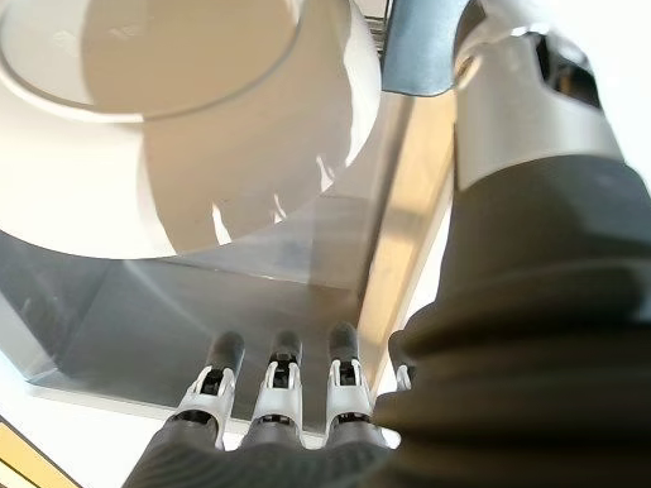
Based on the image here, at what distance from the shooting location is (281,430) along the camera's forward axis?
0.08 metres

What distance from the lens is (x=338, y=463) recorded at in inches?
2.56

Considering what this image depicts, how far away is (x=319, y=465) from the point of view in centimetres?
6.4

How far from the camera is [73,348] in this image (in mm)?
433

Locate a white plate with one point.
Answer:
(152, 87)

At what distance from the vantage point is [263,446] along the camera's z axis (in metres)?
0.07

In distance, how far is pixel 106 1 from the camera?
0.12 metres

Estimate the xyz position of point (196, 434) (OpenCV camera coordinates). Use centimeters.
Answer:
(-2.5, 3.7, 7.5)

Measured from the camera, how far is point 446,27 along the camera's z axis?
157 mm

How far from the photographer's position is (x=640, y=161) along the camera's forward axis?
0.15 metres

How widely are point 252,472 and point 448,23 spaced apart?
0.17 meters

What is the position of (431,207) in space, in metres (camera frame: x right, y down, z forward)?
(0.052, -0.018, 0.194)
